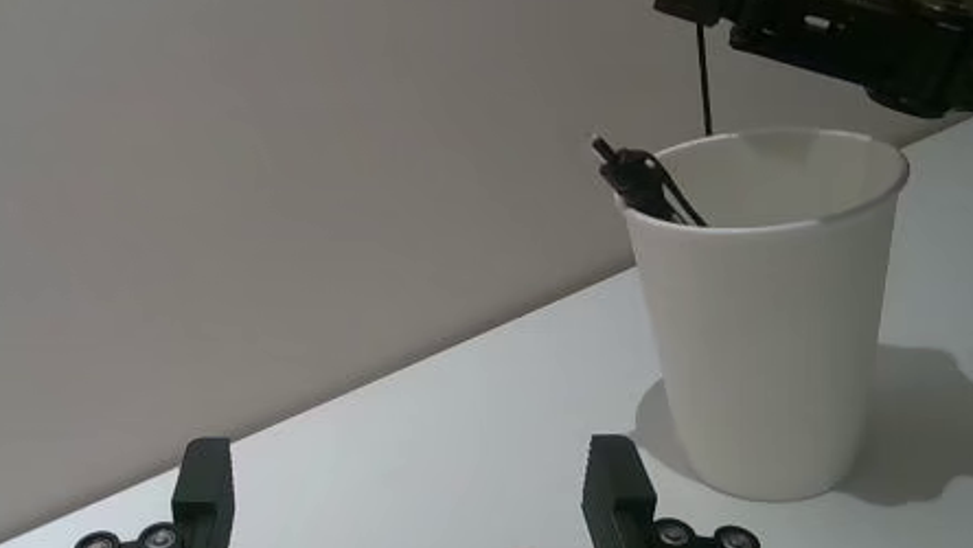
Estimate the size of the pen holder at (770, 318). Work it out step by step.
Real size ≈ 13.2 cm
Edges: (706, 483), (769, 129)
Size in pixels = √((769 - 706)² + (483 - 129)²) = 360 px
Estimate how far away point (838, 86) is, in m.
0.518
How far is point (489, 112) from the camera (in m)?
0.428
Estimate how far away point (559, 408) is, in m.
0.387
